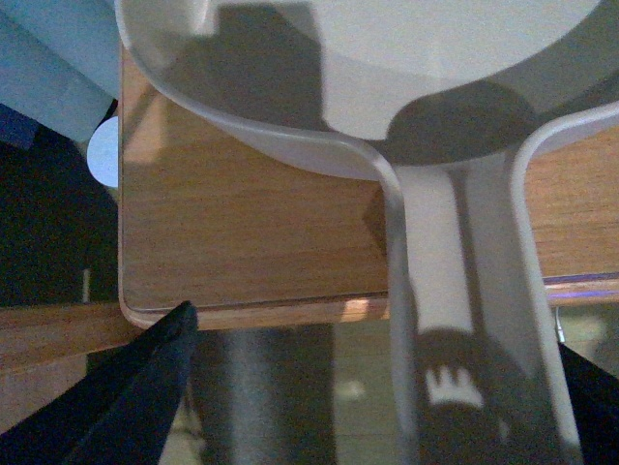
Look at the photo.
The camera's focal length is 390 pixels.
1. The handle located at (455, 291) is less than 6.8 cm from camera, true? (Y/N)
N.
2. Quick one: depth of the dustpan located at (387, 68) in cm? Leave out the unit.
16.7
3. Does the point at (255, 177) or the point at (426, 188) sit farther from the camera?
point at (255, 177)
